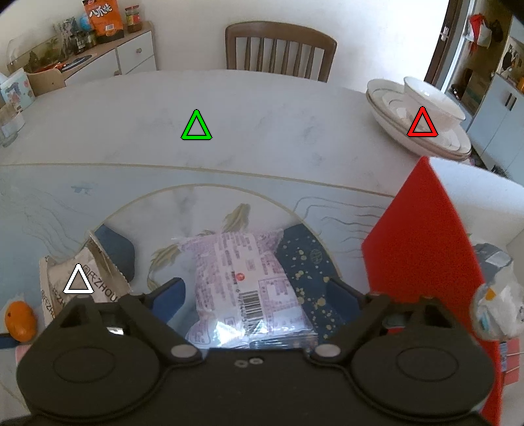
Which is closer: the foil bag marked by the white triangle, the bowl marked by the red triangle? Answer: Looks like the foil bag.
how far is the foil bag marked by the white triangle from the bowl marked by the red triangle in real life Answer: Straight line: 0.445 m.
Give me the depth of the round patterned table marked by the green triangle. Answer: Roughly 0.305 m.
